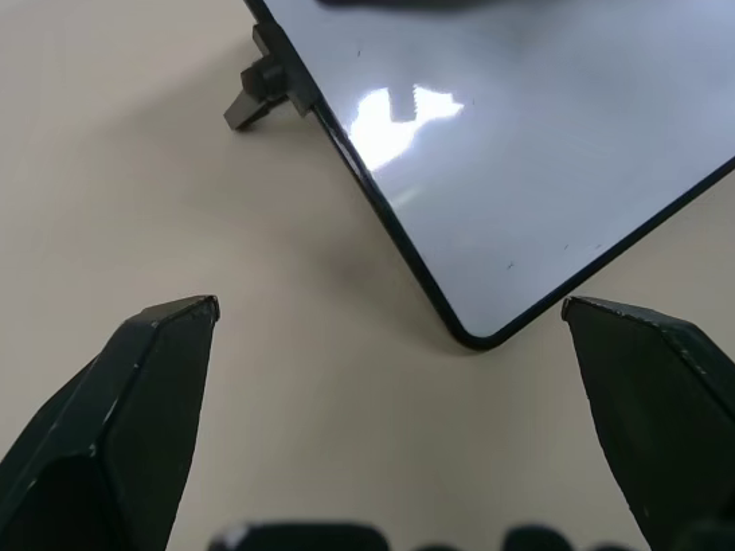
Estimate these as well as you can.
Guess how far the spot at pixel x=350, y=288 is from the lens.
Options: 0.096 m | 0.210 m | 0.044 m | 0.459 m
0.210 m
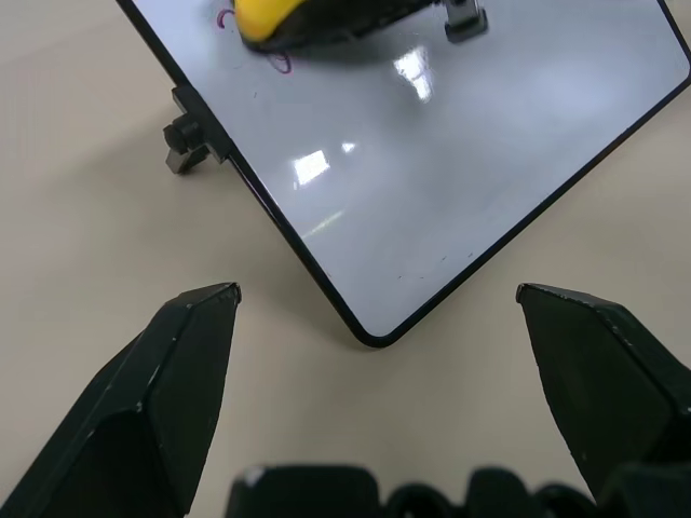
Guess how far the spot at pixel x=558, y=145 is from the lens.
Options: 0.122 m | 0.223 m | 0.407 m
0.223 m
